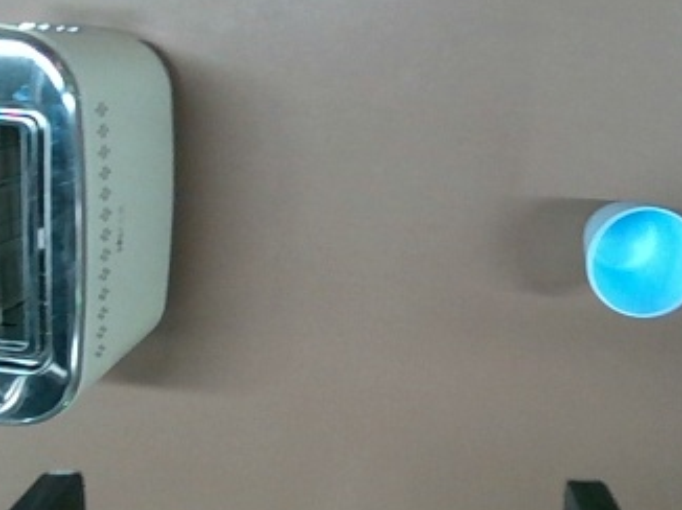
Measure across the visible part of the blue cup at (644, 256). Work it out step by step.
Real span ≈ 8.1 cm
Edge pixels: (644, 205), (644, 316)
Apparent span = 316 - 205 = 111 px
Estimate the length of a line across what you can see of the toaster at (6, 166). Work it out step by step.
Real span ≈ 25.0 cm
Edge pixels: (6, 24), (6, 423)
Apparent span = 423 - 24 = 399 px
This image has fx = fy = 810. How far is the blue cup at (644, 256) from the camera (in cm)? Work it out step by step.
Depth = focal length · real span / apparent span = 810 · 8.1 / 111 = 59.1 cm
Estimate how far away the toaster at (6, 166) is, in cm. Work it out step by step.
Depth = focal length · real span / apparent span = 810 · 25.0 / 399 = 50.8 cm
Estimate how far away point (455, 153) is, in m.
0.63
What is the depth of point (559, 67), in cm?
61.1
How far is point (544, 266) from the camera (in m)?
0.64
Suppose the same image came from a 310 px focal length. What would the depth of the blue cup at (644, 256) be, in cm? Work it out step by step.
Depth = focal length · real span / apparent span = 310 · 8.1 / 111 = 22.6 cm
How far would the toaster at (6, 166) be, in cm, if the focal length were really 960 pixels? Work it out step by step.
Depth = focal length · real span / apparent span = 960 · 25.0 / 399 = 60.2 cm
